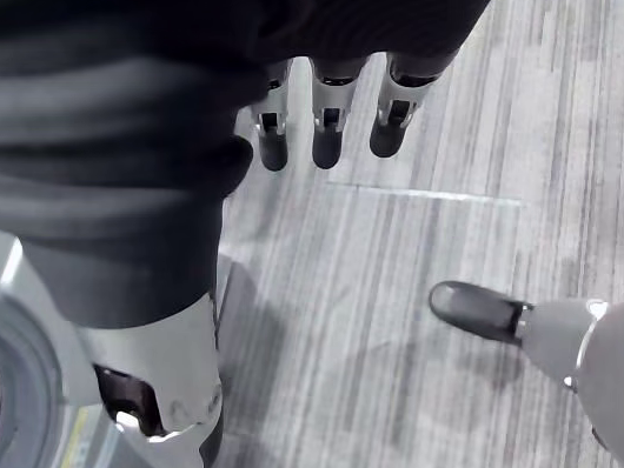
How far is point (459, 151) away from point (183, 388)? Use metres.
0.648 metres

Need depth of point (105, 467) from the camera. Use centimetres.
40.9 centimetres

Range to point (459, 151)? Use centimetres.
62.6 centimetres

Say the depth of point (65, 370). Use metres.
0.358 metres

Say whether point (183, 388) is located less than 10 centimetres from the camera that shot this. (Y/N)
Y

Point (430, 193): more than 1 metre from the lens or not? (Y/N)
N

